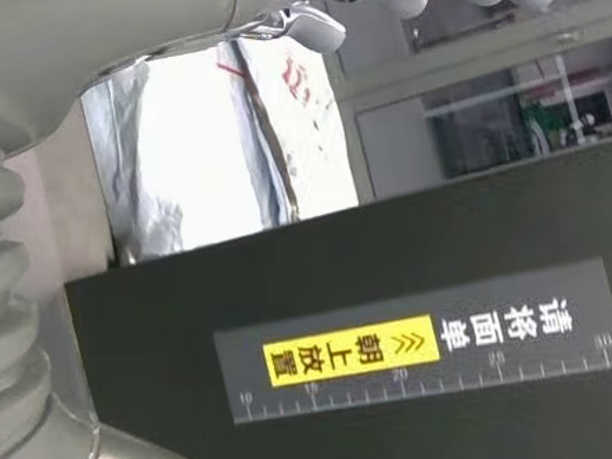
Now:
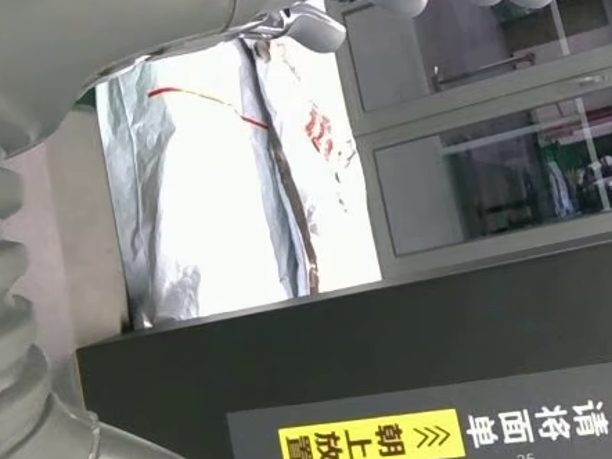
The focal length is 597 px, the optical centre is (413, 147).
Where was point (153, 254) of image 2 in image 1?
[135, 195]
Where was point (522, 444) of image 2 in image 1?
[493, 344]
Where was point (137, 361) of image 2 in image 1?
[126, 292]
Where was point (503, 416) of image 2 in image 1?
[474, 319]
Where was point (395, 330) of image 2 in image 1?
[371, 246]
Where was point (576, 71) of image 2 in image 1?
[555, 29]
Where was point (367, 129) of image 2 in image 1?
[348, 93]
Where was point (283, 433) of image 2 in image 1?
[268, 349]
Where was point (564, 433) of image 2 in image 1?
[531, 332]
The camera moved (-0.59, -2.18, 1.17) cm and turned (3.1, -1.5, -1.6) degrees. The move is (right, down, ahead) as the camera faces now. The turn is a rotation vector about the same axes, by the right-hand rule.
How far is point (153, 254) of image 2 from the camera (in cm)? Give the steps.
Match in image 1: (135, 195)
Lens distortion: small
Corrected for the turn = (135, 195) rotated by (-3.1, 1.5, 1.6) degrees = (151, 219)
Parallax in y = 219 - 254 = -35 px
Pixels from centre = 219 - 147 = 72 px
Depth = (focal length * move down - pixels from centre * move ahead) / parallax = (597 * (-2.18) - 72 * 1.17) / (-35) = (-1301.46 - 84.24) / (-35) = -1385.7 / (-35) = 39.6 cm
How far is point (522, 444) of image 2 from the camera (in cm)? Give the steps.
Match in image 1: (493, 344)
Lens distortion: small
Corrected for the turn = (493, 344) rotated by (-3.1, 1.5, 1.6) degrees = (505, 384)
Parallax in y = 384 - 444 = -60 px
Pixels from centre = 384 - 147 = 237 px
Depth = (focal length * move down - pixels from centre * move ahead) / parallax = (597 * (-2.18) - 237 * 1.17) / (-60) = (-1301.46 - 277.29) / (-60) = -1578.75 / (-60) = 26.3 cm
